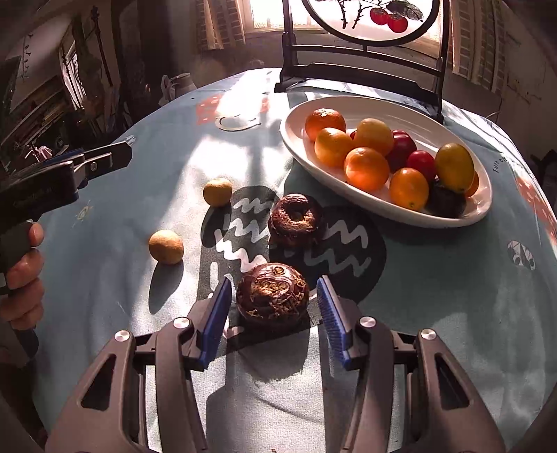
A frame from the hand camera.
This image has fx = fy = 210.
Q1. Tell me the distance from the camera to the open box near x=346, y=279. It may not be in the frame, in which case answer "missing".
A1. missing

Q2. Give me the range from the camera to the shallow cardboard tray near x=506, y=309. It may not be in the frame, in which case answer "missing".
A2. missing

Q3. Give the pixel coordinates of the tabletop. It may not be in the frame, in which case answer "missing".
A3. x=435, y=296

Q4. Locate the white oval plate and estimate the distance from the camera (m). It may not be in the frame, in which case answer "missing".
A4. x=400, y=113, 0.257 metres

